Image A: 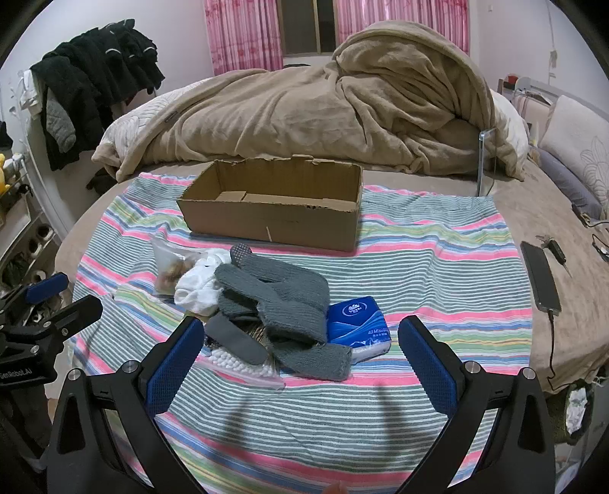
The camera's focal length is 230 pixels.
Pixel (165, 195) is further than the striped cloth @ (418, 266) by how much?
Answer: 196 millimetres
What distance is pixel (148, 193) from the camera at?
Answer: 436 millimetres
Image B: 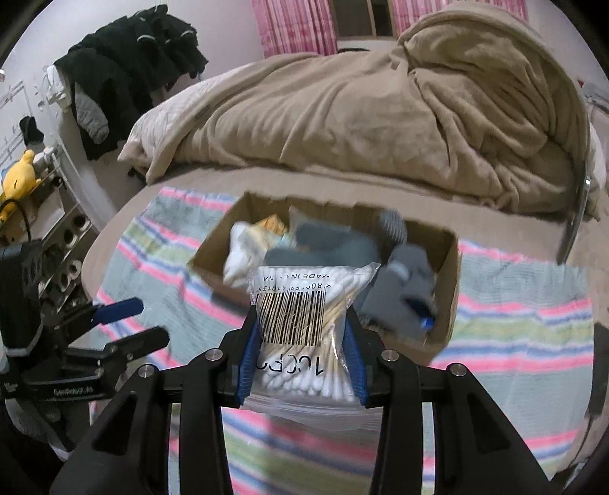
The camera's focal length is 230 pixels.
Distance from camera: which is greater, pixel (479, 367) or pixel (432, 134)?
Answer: pixel (432, 134)
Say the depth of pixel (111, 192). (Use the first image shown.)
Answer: 572 millimetres
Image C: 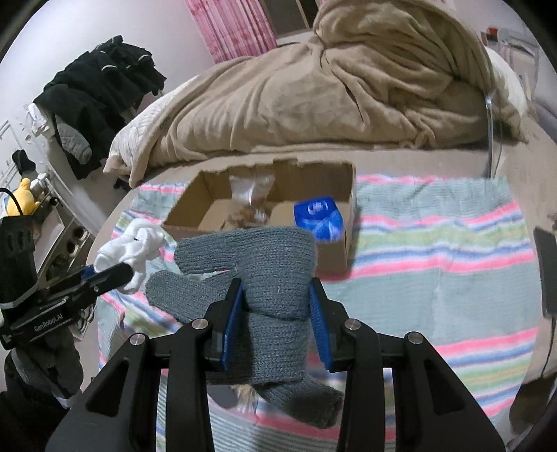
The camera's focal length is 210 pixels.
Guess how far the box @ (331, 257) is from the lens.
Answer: 199 millimetres
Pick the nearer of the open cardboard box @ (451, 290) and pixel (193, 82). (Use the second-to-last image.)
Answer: the open cardboard box @ (451, 290)
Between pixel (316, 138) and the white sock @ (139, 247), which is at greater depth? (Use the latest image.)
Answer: pixel (316, 138)
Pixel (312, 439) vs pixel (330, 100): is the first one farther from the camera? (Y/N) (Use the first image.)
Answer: N
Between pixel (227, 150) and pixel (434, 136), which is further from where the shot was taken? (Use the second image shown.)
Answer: pixel (227, 150)
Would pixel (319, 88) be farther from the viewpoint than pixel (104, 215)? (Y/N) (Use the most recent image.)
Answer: N
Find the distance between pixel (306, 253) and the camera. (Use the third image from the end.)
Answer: 299 millimetres
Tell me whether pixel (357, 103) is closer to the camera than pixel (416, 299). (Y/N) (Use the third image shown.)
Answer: N
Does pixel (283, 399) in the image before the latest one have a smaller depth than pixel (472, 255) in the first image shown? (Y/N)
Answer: Y
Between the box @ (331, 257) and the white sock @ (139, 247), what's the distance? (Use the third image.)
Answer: 184 millimetres
